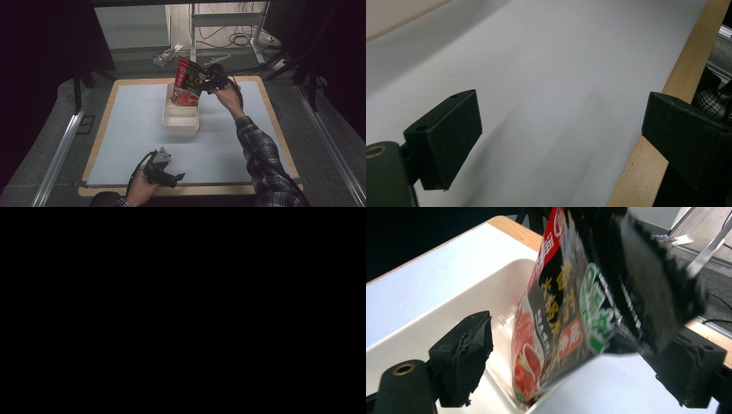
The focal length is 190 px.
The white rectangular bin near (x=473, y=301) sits 0.234 m from the camera.
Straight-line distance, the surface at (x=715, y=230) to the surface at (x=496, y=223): 1.721 m.
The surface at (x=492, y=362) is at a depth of 0.250 m.
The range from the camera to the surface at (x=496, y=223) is 0.457 m.
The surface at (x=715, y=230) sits 1.404 m from the camera.
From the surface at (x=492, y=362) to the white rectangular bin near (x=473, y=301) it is 0.085 m.
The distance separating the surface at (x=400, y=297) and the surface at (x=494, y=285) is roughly 0.221 m.
